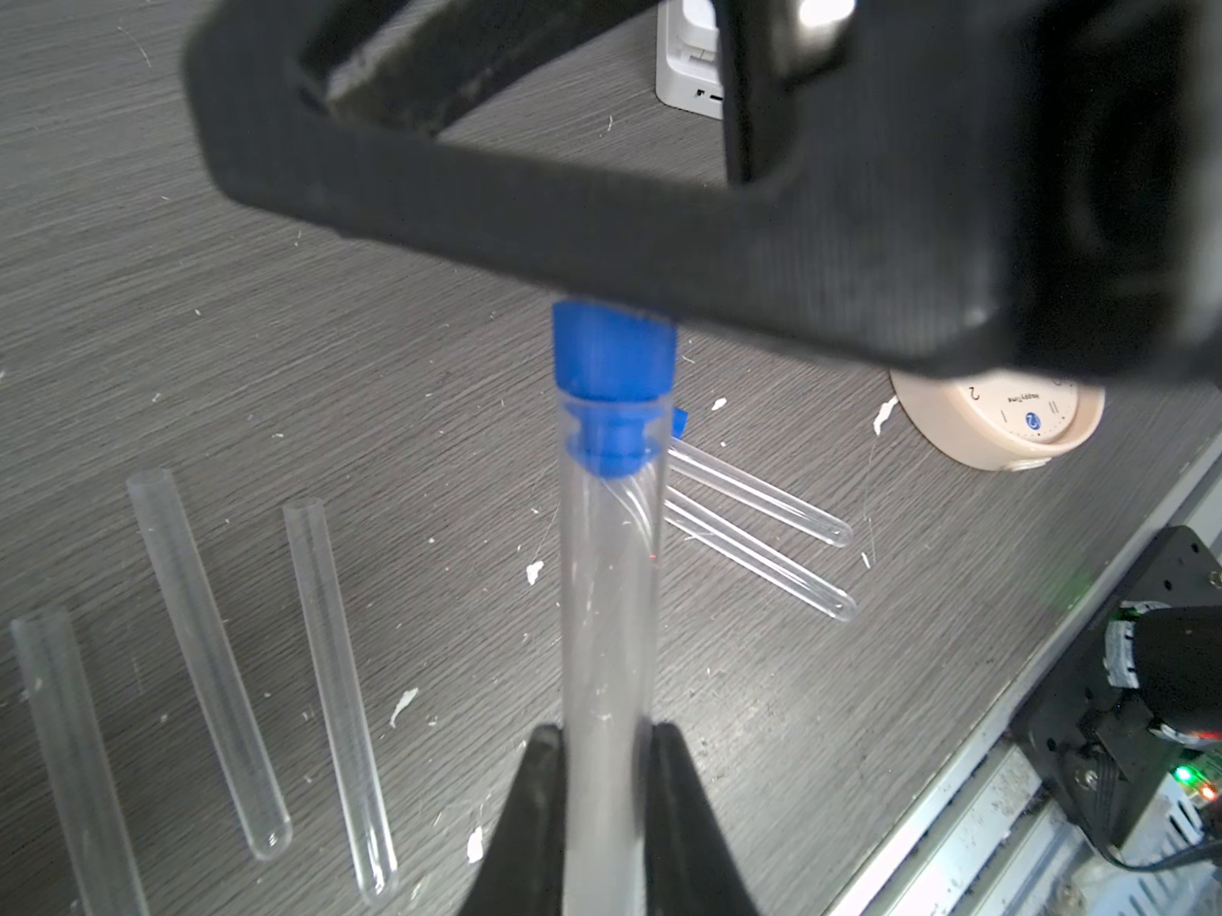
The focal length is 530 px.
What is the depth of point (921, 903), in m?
0.251
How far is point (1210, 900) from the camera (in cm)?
28.1
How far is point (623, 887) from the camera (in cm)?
8.8
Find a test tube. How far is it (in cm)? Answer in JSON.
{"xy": [152, 489], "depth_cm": 22.7}
